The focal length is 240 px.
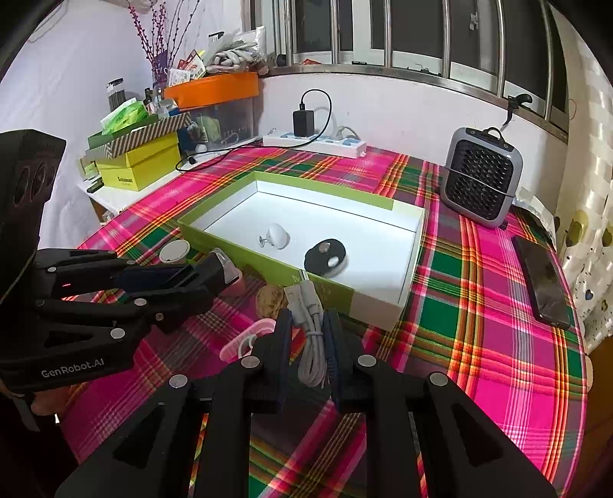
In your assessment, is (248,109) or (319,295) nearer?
(319,295)

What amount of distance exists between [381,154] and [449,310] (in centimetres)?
43.9

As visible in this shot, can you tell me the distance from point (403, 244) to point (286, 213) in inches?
5.95

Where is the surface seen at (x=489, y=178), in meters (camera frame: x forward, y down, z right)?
(0.241, -0.109, 0.257)

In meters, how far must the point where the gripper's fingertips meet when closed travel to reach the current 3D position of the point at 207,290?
0.062

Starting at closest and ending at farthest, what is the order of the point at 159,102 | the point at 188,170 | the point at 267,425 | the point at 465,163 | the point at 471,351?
the point at 267,425
the point at 471,351
the point at 465,163
the point at 188,170
the point at 159,102

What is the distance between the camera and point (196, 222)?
0.261 m

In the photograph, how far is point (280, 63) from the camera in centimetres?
51.9

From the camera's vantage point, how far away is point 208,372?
0.494 feet

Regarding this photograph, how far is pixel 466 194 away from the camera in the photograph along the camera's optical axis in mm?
275

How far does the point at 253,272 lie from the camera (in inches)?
8.45

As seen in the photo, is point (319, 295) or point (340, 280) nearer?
point (319, 295)

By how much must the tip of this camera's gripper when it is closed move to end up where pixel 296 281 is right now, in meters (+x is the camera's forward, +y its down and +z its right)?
(0.058, -0.017, -0.008)

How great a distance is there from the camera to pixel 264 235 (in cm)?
26.8

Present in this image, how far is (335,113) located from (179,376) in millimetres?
644

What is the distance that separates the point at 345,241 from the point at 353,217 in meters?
0.050

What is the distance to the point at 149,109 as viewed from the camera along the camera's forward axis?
2.177 feet

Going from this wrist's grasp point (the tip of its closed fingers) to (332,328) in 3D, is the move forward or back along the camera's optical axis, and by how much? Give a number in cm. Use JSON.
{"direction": "back", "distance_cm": 2.6}

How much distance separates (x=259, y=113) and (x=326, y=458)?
804mm

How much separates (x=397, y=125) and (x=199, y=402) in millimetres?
615

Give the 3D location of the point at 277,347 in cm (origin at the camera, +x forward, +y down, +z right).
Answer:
(9.0, 3.7, -1.1)

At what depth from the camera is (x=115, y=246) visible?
27.1cm

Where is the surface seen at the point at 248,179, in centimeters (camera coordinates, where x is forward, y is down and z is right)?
(32.1, -11.2, -8.3)

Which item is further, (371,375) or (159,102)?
(159,102)

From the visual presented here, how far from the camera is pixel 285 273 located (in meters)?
0.188

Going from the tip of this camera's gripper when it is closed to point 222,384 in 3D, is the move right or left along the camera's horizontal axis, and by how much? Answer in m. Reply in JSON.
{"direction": "left", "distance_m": 0.029}

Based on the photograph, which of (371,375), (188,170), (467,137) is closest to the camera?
(371,375)
